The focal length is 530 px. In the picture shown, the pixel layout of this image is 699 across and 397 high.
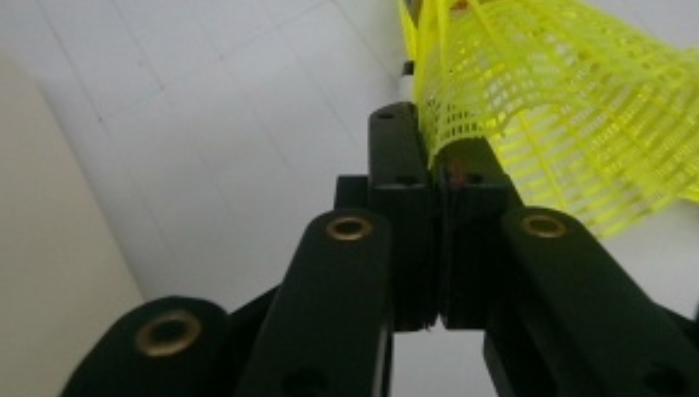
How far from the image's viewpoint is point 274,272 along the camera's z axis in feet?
0.722

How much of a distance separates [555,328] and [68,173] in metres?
0.208

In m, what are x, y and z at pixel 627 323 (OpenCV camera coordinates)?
(0.032, 0.014, 0.059)

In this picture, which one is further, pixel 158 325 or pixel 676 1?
pixel 676 1

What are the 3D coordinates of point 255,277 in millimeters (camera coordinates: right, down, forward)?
(-38, 32, 220)

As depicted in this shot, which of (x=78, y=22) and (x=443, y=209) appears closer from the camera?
(x=443, y=209)

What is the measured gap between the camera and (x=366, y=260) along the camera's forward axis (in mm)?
74

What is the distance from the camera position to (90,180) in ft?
0.767

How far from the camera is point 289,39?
0.248 m

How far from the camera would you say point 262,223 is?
22.6 cm

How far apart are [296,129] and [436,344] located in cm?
11.0

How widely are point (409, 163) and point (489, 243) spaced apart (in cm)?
2.1

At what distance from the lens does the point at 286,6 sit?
0.252m

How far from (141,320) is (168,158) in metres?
0.181

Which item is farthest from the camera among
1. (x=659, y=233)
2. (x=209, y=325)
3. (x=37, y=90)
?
(x=37, y=90)

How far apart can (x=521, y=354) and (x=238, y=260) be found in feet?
0.532

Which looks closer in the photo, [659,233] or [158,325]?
[158,325]

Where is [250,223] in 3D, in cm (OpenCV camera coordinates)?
(-4.1, 1.1, 22.6)

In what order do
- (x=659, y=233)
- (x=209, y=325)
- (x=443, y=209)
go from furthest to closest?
(x=659, y=233) → (x=443, y=209) → (x=209, y=325)

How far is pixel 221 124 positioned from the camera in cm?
23.8

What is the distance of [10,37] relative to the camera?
25.4 cm

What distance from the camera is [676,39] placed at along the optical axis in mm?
237

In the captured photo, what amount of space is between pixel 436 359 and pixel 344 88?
0.406 ft
